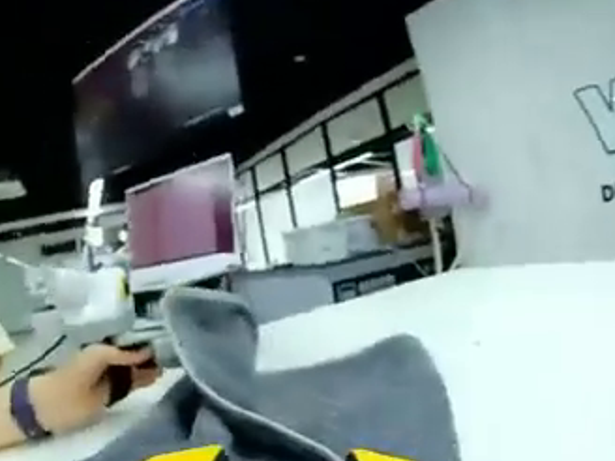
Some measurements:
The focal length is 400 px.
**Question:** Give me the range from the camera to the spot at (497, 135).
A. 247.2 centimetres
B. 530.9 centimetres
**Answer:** A

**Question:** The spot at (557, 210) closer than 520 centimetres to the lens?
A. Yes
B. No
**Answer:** A

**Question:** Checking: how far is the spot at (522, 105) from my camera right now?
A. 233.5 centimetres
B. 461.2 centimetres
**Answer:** A

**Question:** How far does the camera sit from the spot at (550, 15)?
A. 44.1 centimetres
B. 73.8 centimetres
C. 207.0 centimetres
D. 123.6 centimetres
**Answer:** C

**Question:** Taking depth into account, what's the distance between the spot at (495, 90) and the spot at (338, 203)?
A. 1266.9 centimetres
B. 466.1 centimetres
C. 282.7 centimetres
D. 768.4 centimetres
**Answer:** C

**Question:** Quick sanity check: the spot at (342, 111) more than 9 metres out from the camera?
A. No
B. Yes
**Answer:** A

